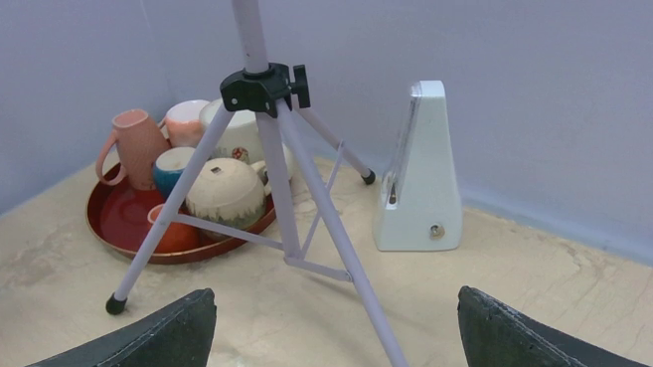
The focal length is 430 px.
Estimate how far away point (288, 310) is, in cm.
49.7
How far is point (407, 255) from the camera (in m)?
0.550
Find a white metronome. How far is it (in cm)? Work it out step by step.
Pixel: (418, 208)
Opposite edges: (417, 82), (417, 251)
Size in pixels = 251 - 82 = 169 px
Actual size ≈ 20.3 cm
Depth = focal length · actual size / size in pixels = 430 · 20.3 / 169 = 51.7 cm
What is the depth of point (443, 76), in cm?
55.2
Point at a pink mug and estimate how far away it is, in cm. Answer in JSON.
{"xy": [138, 138], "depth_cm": 62.0}
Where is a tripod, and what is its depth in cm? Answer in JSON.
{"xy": [257, 90], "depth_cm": 33.9}
